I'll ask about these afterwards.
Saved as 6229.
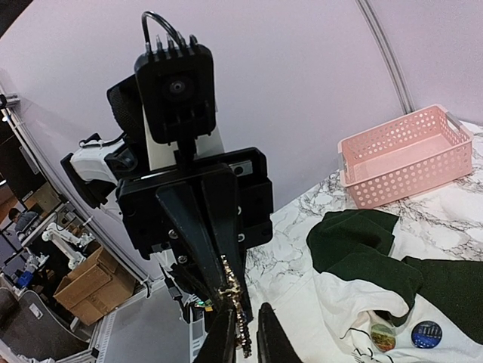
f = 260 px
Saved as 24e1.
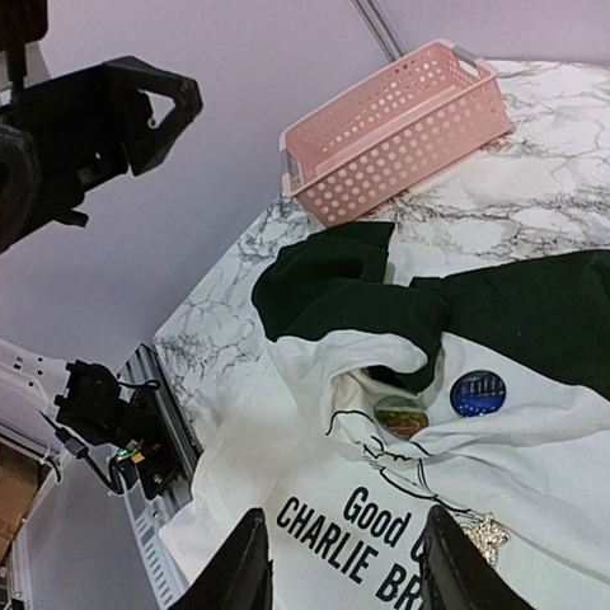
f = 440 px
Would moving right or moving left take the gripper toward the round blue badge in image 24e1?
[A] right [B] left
A
